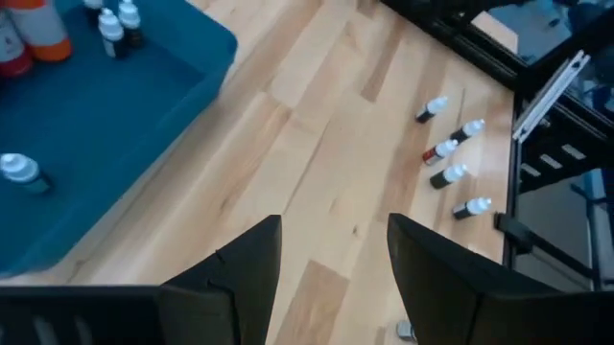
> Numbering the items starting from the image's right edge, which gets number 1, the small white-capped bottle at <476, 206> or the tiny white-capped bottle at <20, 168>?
the small white-capped bottle
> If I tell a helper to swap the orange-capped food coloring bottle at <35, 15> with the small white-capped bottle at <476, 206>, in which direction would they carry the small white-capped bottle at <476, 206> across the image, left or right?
left
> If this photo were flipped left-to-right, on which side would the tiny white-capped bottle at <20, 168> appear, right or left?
right
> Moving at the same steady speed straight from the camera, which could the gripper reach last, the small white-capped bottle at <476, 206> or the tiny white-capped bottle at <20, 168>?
the small white-capped bottle
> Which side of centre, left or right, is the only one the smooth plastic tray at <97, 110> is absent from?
right
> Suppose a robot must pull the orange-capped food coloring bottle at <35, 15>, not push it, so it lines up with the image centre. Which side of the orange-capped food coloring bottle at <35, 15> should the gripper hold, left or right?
right
